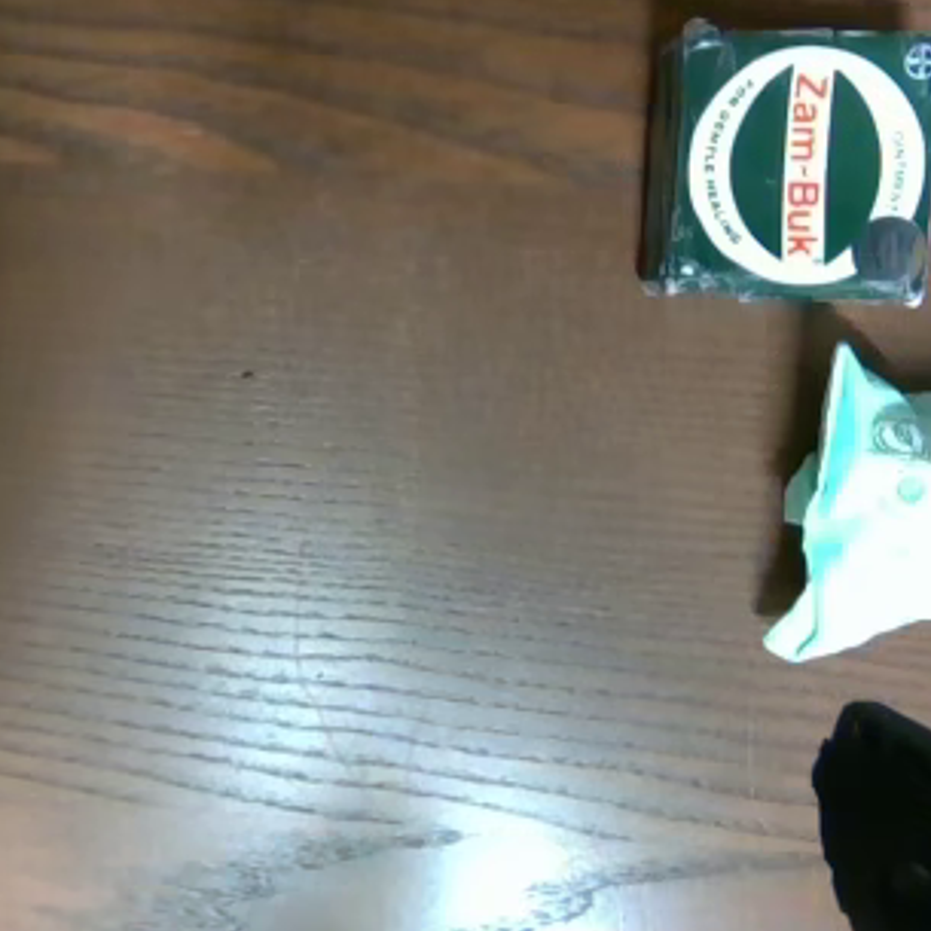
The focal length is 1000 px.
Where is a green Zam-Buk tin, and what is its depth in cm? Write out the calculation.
Position in the image: (795, 132)
Endpoints: (785, 297), (802, 32)
Size in pixels = sqrt((802 - 785)^2 + (297 - 32)^2) = 266 px
True size ≈ 6.2 cm
Distance = focal length * true size / size in pixels = 1000 * 6.2 / 266 = 23.3 cm
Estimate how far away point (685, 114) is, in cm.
23.3
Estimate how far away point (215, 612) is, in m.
0.278
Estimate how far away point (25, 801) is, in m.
0.287
